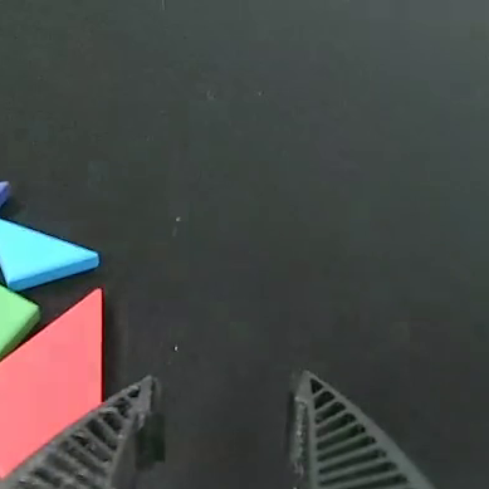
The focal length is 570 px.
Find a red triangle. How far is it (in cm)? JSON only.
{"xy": [45, 386], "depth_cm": 18.4}
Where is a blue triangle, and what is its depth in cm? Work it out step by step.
Pixel: (34, 258)
Edges: (24, 288), (42, 234)
Size in pixels = √((42 − 24)² + (288 − 234)²) = 57 px
True size ≈ 2.2 cm
Depth = focal length × true size / size in pixels = 570 × 2.2 / 57 = 22.0 cm
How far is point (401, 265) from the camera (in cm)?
23.3
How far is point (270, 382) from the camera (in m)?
0.200
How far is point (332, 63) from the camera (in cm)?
29.3
